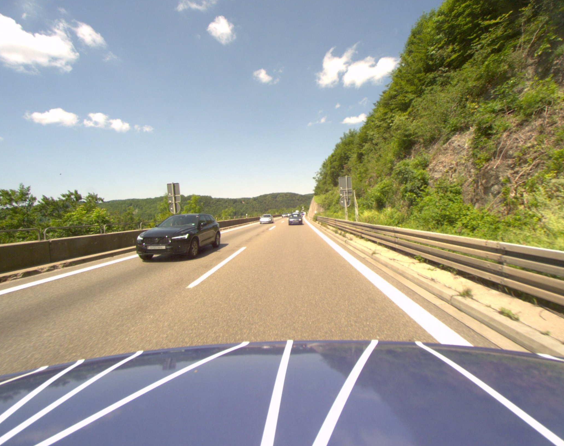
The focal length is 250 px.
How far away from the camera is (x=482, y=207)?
31.4 feet

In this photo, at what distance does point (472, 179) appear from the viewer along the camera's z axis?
33.7ft

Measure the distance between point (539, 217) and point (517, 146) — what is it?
326 cm

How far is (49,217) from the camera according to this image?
16629mm

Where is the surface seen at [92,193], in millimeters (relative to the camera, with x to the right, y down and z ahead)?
(-13099, -2024, 17780)

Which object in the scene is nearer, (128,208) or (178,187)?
(178,187)

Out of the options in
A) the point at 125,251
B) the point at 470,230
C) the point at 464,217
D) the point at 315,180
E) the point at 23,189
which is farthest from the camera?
the point at 315,180

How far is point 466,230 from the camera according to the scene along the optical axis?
8.17 m

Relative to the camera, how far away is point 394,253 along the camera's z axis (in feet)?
26.2

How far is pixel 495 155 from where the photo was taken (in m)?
9.42

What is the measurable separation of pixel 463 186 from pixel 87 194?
74.0 ft

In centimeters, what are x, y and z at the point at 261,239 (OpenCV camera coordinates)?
(-126, 102, 1576)

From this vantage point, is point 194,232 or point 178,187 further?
point 178,187

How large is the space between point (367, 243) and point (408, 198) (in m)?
3.56

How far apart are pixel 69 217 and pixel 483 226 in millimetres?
19761

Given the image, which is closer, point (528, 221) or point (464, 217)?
point (528, 221)

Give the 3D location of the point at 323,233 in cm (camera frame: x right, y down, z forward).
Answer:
(302, 78, 1797)

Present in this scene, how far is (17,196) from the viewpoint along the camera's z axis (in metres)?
15.8

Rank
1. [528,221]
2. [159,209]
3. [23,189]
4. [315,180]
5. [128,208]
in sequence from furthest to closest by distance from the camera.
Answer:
[315,180], [159,209], [128,208], [23,189], [528,221]

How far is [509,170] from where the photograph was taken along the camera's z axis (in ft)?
26.9

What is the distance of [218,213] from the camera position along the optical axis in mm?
53342

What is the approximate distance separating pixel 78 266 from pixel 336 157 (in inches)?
2004

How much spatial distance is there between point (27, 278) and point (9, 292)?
984 millimetres
